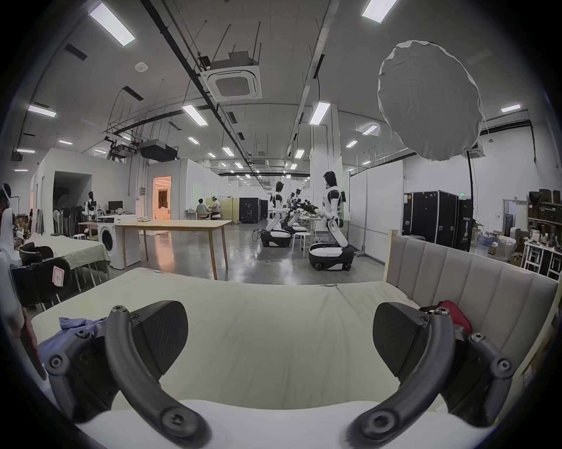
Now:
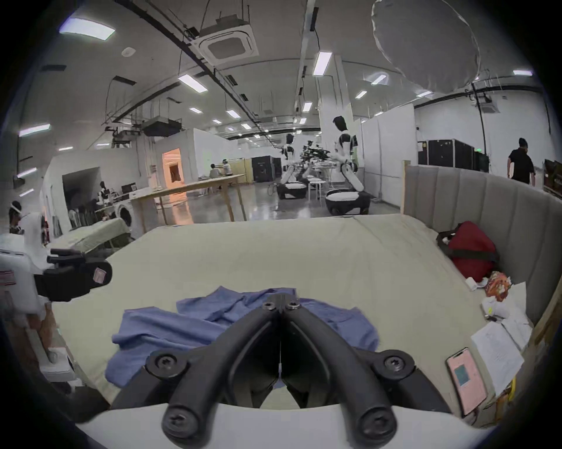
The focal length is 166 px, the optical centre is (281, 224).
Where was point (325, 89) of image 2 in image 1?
[319, 137]
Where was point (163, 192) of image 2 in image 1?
[148, 226]
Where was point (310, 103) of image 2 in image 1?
[302, 151]
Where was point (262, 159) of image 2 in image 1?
[250, 200]
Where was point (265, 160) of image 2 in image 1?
[252, 202]
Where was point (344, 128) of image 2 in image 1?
[334, 184]
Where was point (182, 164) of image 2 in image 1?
[171, 193]
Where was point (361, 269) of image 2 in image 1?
[339, 354]
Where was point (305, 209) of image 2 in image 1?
[287, 260]
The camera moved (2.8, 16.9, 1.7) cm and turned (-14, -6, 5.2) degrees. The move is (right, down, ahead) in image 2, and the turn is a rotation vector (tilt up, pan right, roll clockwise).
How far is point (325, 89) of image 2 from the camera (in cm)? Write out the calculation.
In image 1: (319, 137)
Lens distortion: too large to triangulate
Estimated depth ≈ 442.5 cm
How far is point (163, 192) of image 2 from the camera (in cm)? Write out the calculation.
In image 1: (148, 226)
Lens distortion: too large to triangulate
Estimated depth ≈ 181.0 cm
